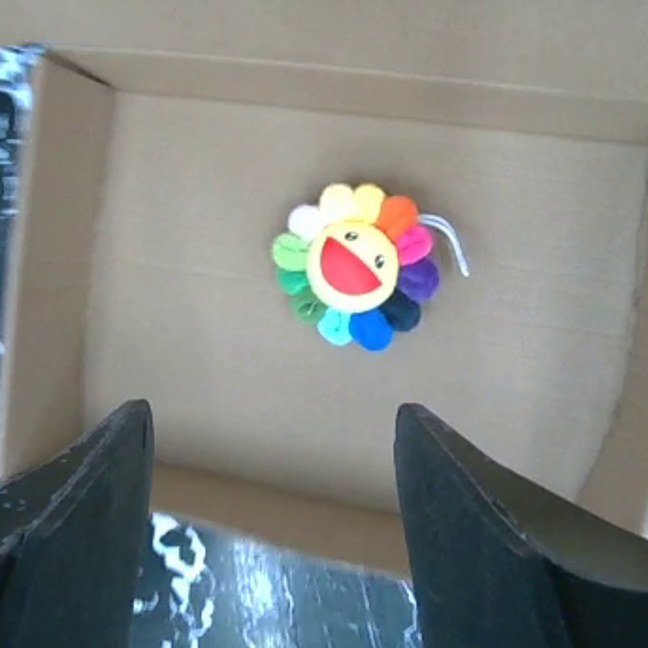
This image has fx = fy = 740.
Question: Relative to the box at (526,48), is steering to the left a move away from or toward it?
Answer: Away from

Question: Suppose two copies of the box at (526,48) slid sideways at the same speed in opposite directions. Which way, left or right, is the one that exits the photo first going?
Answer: Right

